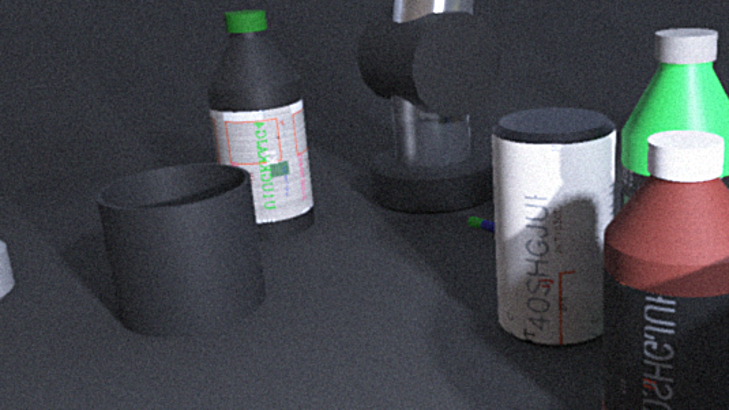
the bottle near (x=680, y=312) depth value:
320 millimeters
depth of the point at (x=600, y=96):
1038 millimeters
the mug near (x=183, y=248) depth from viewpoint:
493 millimeters
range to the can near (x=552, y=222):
423 millimeters
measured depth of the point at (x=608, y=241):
342 millimeters
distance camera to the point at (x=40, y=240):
695 millimeters
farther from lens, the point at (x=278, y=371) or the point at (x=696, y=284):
The point at (x=278, y=371)
